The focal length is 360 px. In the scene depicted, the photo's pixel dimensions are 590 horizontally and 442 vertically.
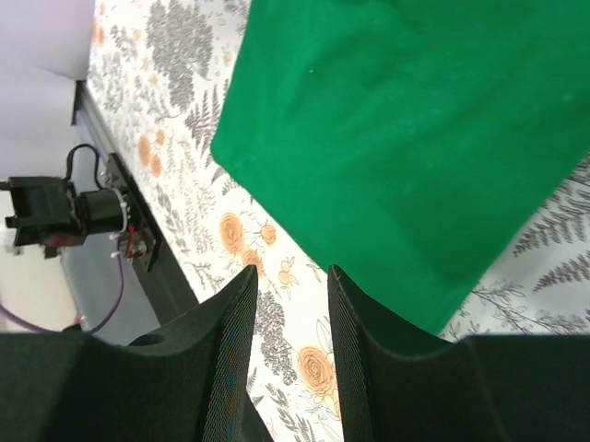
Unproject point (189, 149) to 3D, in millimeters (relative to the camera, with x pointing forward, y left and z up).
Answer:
(387, 113, 81)

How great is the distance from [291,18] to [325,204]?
0.130 meters

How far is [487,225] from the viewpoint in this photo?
0.170m

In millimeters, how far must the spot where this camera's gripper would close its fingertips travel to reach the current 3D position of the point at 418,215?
84

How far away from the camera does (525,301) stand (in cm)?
17.1

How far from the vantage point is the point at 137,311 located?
22.39 inches

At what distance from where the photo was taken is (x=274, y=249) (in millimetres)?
303

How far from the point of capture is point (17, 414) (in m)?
0.030

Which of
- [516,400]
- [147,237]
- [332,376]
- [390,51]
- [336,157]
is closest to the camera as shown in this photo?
[516,400]

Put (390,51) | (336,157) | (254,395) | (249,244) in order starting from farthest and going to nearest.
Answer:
(254,395), (249,244), (336,157), (390,51)

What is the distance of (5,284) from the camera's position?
6.066 feet

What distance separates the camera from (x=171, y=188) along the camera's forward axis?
0.430 m

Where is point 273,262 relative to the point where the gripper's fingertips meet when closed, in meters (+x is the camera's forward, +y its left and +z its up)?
(0.157, 0.017, -0.013)

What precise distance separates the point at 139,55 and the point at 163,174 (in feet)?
0.512

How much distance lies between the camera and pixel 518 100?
157 millimetres

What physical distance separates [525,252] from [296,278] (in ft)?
0.536

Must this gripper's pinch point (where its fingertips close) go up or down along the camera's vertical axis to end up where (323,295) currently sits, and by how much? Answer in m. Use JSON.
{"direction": "down", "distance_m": 0.033}

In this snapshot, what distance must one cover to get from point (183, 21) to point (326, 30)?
0.703 ft

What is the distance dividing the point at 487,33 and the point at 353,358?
0.526ft

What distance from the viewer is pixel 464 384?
0.035 metres

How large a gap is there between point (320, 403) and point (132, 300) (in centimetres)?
41.0

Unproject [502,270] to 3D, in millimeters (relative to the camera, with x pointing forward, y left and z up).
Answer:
(177, -102, -22)

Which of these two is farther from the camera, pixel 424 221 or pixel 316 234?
pixel 316 234

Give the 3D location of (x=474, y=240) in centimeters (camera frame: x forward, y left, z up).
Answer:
(17.4, -8.7, -0.8)

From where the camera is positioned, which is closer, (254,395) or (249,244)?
(249,244)

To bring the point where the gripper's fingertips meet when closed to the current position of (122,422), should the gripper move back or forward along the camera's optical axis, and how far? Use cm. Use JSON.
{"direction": "back", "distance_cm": 10.7}

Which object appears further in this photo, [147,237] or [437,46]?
[147,237]
